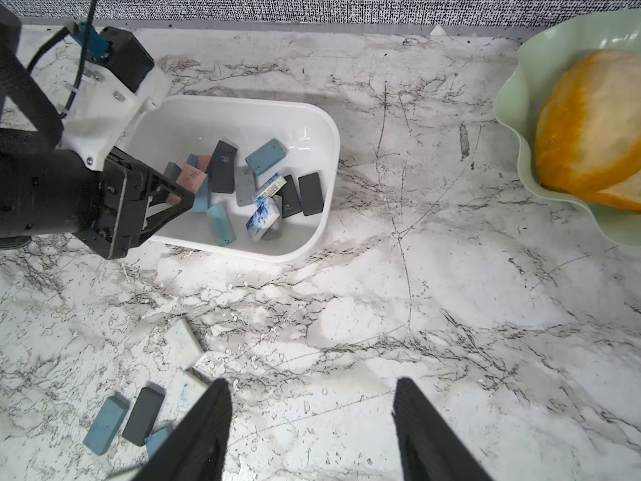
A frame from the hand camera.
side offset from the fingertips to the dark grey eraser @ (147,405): left: 6.9 inches
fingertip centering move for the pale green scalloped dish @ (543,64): right: 9.4 inches, up: 3.6 inches
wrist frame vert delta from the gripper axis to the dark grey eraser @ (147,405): down: 8.1 inches
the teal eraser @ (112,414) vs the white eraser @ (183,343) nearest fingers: the white eraser
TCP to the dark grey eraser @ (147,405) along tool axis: 5.5 inches
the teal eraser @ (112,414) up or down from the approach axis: down
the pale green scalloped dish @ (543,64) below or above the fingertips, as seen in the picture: above
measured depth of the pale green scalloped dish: 12.4 inches
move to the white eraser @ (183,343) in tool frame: left: 5.6 inches, down: 6.3 inches, forward: 6.9 inches
